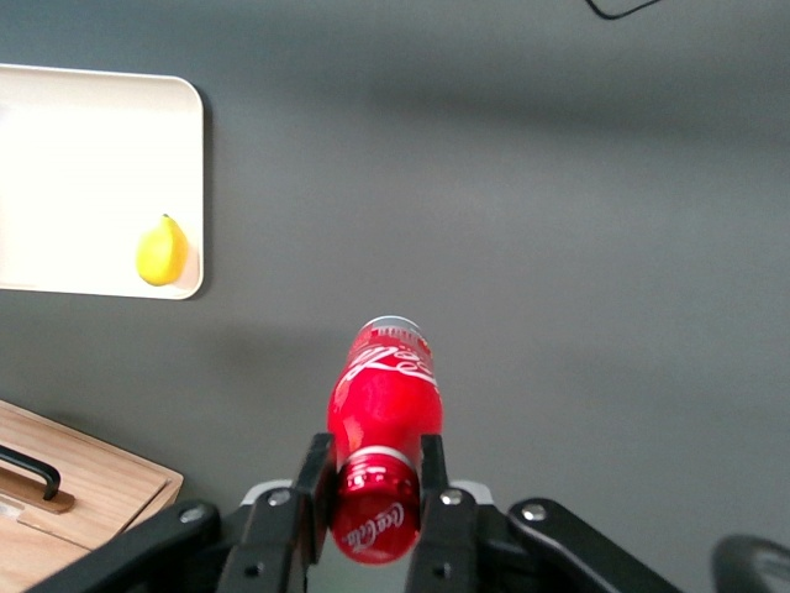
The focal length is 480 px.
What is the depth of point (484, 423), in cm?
64.3
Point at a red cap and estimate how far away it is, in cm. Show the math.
Location: (377, 509)
Edges: (375, 447), (375, 563)
Size in pixels = 563 - 447 = 116 px
Actual size ~ 3.2 cm
Distance from the camera = focal length * actual size / size in pixels = 480 * 3.2 / 116 = 13.2 cm
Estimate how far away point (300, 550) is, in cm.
10.7
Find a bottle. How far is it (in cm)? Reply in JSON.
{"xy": [385, 402], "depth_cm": 17.0}
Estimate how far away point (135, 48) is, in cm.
56.1
